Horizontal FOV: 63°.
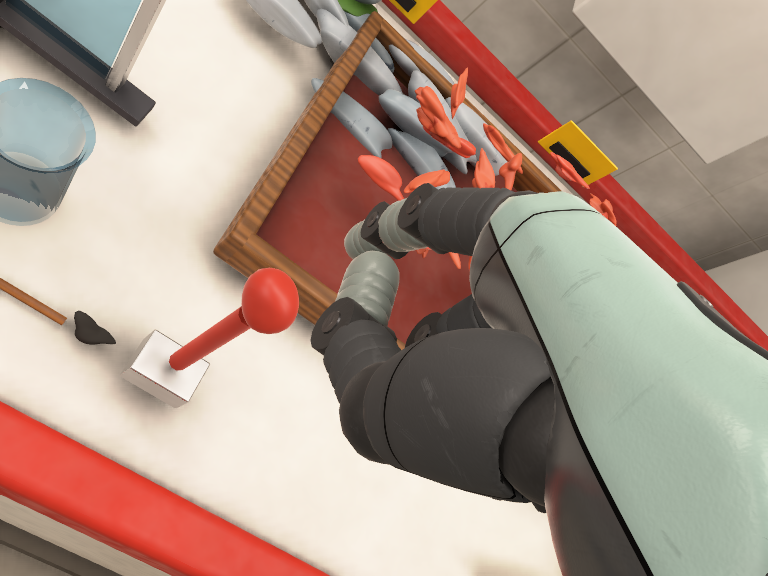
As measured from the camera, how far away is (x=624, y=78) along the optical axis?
7.427 feet

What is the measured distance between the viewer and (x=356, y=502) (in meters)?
0.80

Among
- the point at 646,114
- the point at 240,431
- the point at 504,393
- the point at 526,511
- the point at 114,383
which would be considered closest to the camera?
the point at 504,393

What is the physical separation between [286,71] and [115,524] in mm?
687

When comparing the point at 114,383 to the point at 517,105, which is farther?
the point at 517,105

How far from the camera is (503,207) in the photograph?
137 millimetres

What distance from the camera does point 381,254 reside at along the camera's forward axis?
180 millimetres

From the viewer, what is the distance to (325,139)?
920mm

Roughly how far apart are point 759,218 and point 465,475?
9.461ft

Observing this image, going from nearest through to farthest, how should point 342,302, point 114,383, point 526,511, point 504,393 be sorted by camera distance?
point 504,393 < point 342,302 < point 114,383 < point 526,511

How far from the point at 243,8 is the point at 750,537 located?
1028 mm

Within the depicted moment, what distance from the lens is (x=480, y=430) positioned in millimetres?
99

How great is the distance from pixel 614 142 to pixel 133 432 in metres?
2.29

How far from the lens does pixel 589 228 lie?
12.0 centimetres

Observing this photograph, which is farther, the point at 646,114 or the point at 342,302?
the point at 646,114

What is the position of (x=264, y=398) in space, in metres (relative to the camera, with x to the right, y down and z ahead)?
(-0.148, 0.136, 0.770)

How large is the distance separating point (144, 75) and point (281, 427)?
1.602 ft

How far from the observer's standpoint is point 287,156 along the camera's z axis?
0.81 m

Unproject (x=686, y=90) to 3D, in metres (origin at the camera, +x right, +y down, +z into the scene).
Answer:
(0.912, -0.596, 1.881)

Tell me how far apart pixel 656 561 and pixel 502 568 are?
932 millimetres

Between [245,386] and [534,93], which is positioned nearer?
[245,386]

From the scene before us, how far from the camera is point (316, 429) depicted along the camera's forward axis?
2.623 feet

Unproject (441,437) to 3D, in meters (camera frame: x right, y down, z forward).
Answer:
(0.010, 0.025, 0.105)
